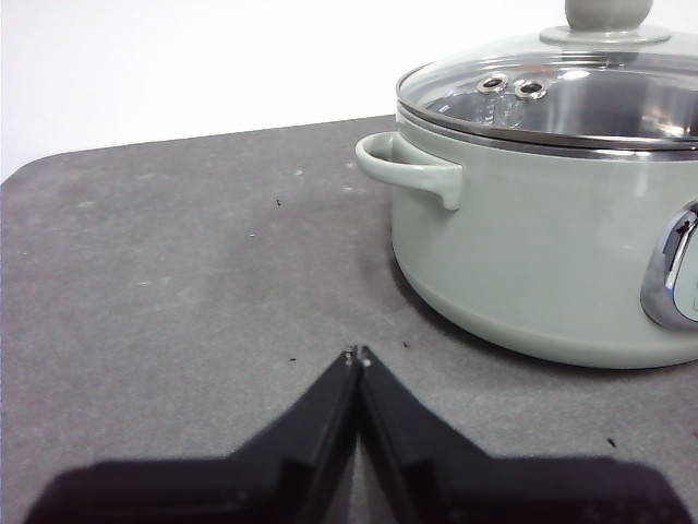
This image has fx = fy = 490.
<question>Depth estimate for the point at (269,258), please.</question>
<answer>428 mm.</answer>
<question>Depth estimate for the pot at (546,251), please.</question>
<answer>237 mm.</answer>
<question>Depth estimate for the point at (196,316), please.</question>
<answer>361 mm.</answer>
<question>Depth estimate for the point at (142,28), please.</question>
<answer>678 mm.</answer>
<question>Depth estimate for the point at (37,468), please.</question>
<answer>257 mm.</answer>
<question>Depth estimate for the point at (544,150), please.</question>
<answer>219 mm.</answer>
